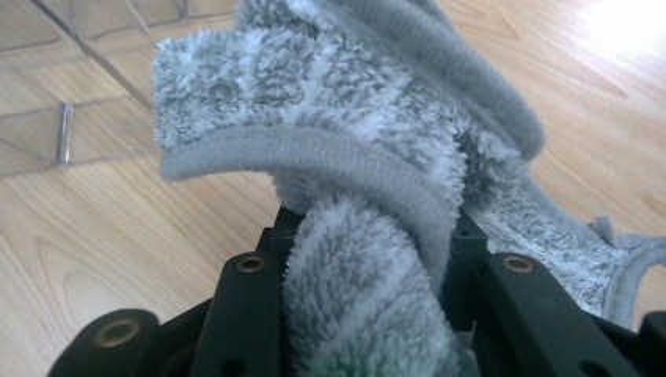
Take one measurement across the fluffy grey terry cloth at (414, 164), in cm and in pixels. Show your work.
Physical size ≈ 6.6 cm
Endpoints: (284, 289), (502, 80)
Apparent size = √((502 − 284)² + (289 − 80)²) = 302 px
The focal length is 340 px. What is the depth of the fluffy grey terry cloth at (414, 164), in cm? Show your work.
Depth = focal length × physical size / apparent size = 340 × 6.6 / 302 = 7.4 cm
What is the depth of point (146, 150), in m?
0.205
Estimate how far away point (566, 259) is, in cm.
16.3
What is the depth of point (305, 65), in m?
0.071
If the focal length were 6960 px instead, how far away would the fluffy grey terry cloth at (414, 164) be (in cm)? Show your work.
Depth = focal length × physical size / apparent size = 6960 × 6.6 / 302 = 152.1 cm
